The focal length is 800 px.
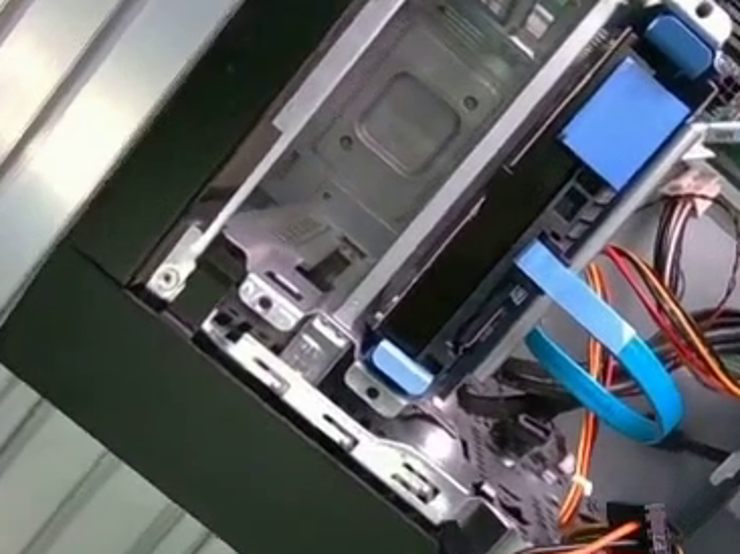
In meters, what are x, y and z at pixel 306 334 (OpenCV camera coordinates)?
(-0.016, 0.015, 0.208)

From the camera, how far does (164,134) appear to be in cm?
18.8

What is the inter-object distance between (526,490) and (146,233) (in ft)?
0.571

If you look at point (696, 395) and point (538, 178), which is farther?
point (696, 395)

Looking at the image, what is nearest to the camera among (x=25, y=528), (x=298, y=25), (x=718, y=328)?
(x=298, y=25)

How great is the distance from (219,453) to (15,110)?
24.4 cm

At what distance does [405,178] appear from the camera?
1.161 ft

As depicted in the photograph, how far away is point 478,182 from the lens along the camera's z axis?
0.206 meters

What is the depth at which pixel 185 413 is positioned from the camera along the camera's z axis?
0.197 metres

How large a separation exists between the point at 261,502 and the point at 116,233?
74 millimetres

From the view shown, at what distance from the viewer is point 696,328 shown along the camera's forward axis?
0.286 metres

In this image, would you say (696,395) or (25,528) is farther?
(25,528)

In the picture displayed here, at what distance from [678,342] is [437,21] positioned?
0.168 meters

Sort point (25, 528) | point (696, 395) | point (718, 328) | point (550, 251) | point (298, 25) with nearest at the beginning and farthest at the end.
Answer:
point (298, 25) → point (550, 251) → point (718, 328) → point (696, 395) → point (25, 528)

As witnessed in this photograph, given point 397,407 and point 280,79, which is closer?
point 280,79

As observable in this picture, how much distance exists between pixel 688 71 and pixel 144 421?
0.157 meters

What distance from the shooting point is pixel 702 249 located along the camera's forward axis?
343 millimetres

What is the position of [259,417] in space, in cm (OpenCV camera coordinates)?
(-2.7, 3.4, 19.6)

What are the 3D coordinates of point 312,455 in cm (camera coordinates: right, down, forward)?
(-1.4, 4.4, 19.6)

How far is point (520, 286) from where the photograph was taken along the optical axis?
20.7 centimetres

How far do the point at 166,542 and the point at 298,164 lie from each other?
0.195 meters

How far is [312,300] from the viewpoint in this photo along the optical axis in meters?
0.225

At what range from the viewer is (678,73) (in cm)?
19.3
